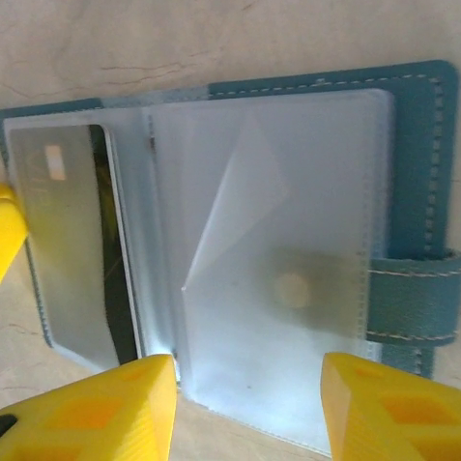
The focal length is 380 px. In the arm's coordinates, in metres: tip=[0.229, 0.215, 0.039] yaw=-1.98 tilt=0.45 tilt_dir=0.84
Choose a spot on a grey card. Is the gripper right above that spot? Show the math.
Grey card: pixel (62, 258)
Where the gripper would land: (273, 334)
Gap right in the image ≈ -0.079 m
Gap up in the image ≈ 0.011 m
Image right, in the arm's axes = (cos(yaw), sin(yaw)) = (cos(-1.98), sin(-1.98)) = (-0.398, -0.917)
Image up, in the arm's axes = (-sin(yaw), cos(yaw)) = (0.917, -0.398)
Move = gap right · image right + gap up · image up = -0.079 · (-0.398, -0.917) + 0.011 · (0.917, -0.398) = (0.042, 0.068) m
New position = tip + move = (0.229, 0.215) + (0.042, 0.068) = (0.271, 0.283) m
Distance to move = √(0.042² + 0.068²) = 0.080 m
Lined up (within 0.02 m)? 0.080 ≥ 0.02, so no
